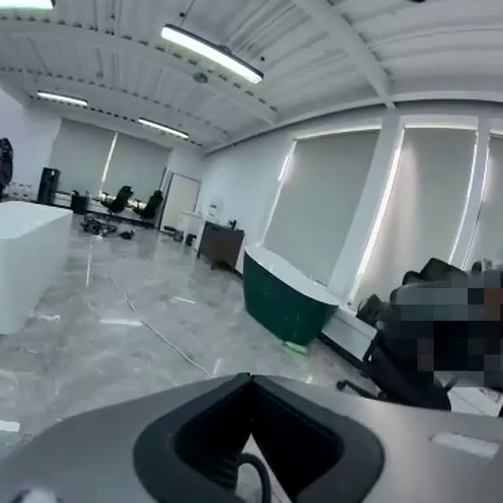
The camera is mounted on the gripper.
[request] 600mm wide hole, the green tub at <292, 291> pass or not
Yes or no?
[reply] no
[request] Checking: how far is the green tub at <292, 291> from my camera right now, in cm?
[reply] 174.3
